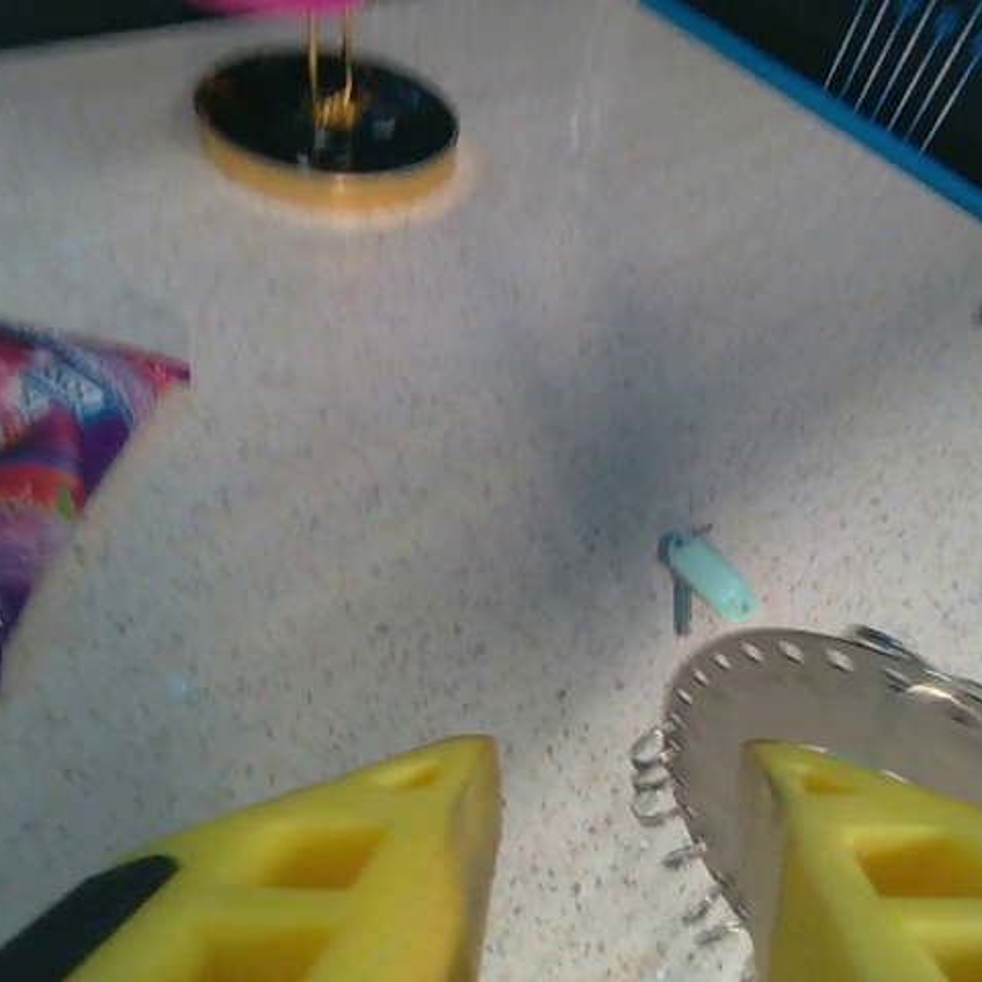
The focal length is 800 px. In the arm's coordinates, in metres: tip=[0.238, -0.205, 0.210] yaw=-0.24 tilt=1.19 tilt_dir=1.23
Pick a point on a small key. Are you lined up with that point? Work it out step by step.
Small key: pixel (708, 579)
Where the gripper would land, going straight down: below the image
Offset right in the image ≈ 0.088 m
Offset up in the image ≈ 0.168 m
Image right, in the arm's axes = (cos(yaw), sin(yaw)) = (cos(-0.24), sin(-0.24)) = (0.971, -0.238)
Image up, in the arm's axes = (-sin(yaw), cos(yaw)) = (0.238, 0.971)
Move = offset right × image right + offset up × image up = 0.088 × (0.971, -0.238) + 0.168 × (0.238, 0.971) = (0.125, 0.142) m
Target = tip + move = (0.238, -0.205) + (0.125, 0.142) = (0.363, -0.063) m
Length of the move = √(0.125² + 0.142²) = 0.189 m
Lined up (within 0.02 m)? 0.189 ≥ 0.02, so no
